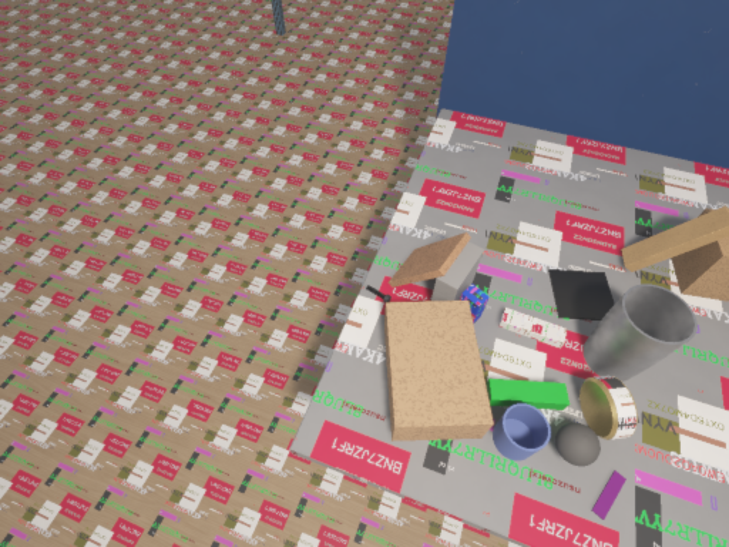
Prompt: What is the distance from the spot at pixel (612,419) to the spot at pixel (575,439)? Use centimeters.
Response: 5.6

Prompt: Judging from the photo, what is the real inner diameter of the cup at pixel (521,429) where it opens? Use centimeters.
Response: 5.7

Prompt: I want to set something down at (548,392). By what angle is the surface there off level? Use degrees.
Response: 0

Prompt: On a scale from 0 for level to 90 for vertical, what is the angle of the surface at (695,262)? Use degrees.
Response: 90

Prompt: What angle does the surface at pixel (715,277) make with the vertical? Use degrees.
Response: 0

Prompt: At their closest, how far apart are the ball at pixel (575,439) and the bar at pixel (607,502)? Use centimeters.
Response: 3.6

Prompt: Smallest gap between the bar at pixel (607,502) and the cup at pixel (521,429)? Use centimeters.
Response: 9.5

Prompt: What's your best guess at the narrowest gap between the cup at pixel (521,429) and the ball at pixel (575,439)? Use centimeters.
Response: 2.0

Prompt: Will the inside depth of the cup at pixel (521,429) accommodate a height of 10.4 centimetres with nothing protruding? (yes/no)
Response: no

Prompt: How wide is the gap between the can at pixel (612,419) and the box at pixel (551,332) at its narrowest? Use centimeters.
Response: 7.3

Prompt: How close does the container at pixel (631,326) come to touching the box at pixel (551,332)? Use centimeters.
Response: 3.3

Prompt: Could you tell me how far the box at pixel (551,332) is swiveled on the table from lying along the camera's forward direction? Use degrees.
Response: 67

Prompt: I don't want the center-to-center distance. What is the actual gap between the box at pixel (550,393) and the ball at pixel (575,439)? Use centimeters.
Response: 2.8

